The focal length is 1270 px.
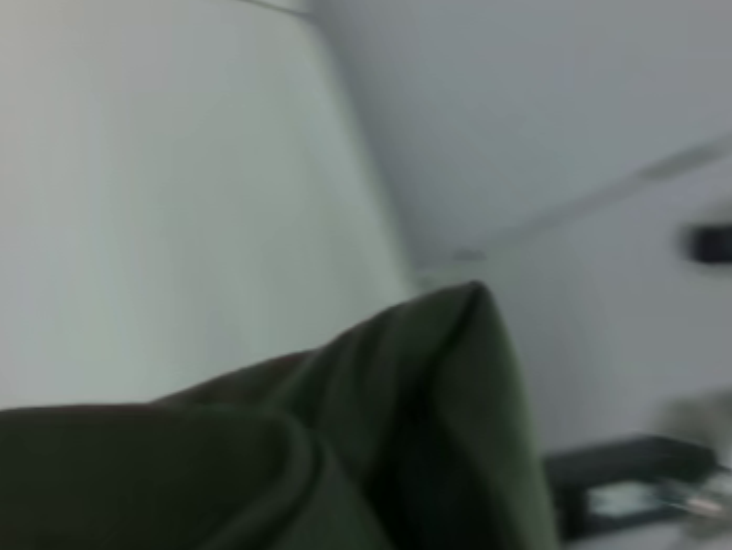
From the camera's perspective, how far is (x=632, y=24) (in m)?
0.816

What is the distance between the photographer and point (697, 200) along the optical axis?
813 millimetres

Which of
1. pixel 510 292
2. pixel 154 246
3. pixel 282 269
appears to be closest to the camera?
pixel 154 246

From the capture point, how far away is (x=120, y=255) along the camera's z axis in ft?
1.918

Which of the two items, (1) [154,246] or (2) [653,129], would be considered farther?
(2) [653,129]

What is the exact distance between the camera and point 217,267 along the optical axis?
66.3 centimetres

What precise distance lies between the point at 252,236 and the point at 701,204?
0.943 feet

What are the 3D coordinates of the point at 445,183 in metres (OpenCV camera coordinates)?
(0.053, -0.061, 0.870)

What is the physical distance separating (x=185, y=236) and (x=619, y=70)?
32.3 centimetres

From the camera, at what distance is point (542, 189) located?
0.848 meters

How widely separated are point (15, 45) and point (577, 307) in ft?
1.387

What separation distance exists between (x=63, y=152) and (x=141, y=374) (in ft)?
0.353

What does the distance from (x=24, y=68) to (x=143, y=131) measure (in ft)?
0.288

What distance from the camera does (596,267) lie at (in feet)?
2.760

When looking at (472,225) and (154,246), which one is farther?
(472,225)

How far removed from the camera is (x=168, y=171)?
65.6 cm

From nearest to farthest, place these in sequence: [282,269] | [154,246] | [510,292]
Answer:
[154,246]
[282,269]
[510,292]

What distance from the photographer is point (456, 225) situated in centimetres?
87.1

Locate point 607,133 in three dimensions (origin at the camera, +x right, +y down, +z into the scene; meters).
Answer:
(0.151, -0.089, 0.829)

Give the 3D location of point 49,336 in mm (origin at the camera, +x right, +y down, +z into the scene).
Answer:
(-129, 25, 514)

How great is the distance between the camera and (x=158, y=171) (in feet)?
2.122

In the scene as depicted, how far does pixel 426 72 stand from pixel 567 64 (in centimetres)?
9.3
